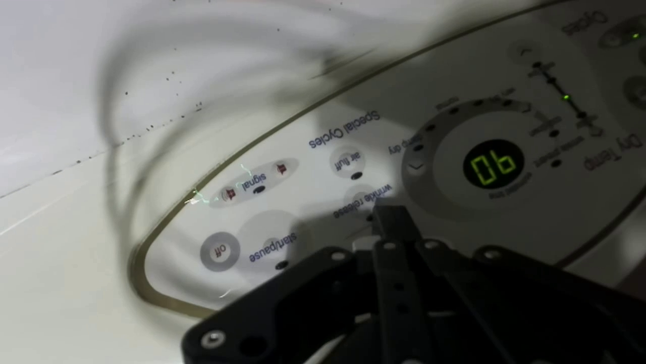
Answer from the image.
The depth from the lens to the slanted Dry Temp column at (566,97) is 20.8 cm.
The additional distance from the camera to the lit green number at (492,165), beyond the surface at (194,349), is 11.3 cm.
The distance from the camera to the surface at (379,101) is 20.9 cm.
